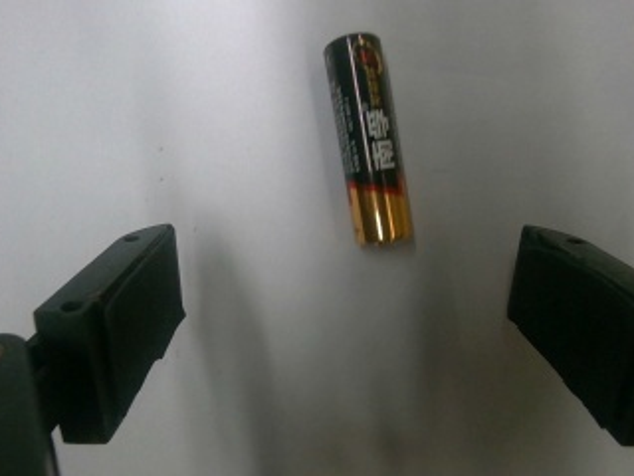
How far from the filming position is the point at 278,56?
11.1 centimetres

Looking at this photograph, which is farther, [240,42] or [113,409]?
[240,42]

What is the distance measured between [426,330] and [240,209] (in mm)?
61

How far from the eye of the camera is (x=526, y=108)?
117mm

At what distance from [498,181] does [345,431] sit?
8.1cm

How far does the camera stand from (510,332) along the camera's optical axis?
122 millimetres

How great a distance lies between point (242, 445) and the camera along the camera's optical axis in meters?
0.118

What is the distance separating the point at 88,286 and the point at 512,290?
0.281 ft

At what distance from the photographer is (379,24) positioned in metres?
0.113

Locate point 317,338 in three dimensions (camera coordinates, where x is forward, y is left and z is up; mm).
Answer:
(118, 0, -27)

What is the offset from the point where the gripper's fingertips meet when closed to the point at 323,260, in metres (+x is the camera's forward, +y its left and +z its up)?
(0.004, 0.005, 0.000)

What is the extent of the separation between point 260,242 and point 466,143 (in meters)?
0.062

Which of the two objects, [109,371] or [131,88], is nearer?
[109,371]

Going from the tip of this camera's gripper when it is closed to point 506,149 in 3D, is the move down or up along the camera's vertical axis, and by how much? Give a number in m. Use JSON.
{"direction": "up", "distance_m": 0.030}

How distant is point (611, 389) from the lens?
0.229 feet

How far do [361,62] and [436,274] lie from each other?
59 mm

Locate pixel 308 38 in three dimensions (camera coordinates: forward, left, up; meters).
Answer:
(0.111, 0.002, 0.052)

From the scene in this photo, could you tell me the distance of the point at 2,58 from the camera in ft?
0.348

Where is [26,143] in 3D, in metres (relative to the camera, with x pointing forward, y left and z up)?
(0.108, 0.074, 0.024)

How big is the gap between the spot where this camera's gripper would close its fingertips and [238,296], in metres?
0.030

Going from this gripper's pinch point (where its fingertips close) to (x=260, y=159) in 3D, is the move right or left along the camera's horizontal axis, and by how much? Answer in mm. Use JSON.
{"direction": "left", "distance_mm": 22}

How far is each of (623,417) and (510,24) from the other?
97mm

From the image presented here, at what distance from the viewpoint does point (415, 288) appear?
0.389 feet

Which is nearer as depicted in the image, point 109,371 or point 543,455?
point 109,371

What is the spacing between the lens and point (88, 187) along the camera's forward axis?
4.33 inches
